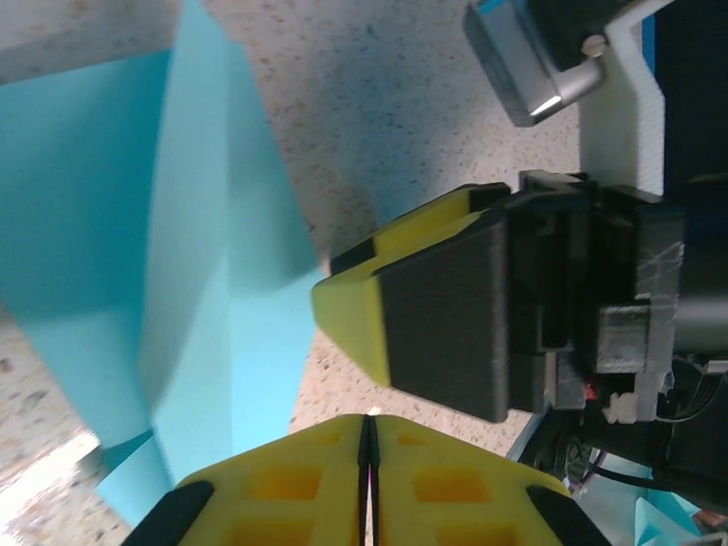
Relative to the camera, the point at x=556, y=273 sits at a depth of 4.7 inches.
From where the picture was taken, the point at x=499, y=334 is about 4.7 inches away.
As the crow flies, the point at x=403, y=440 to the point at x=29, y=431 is 4.1 inches.
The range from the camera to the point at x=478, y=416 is 5.0 inches.
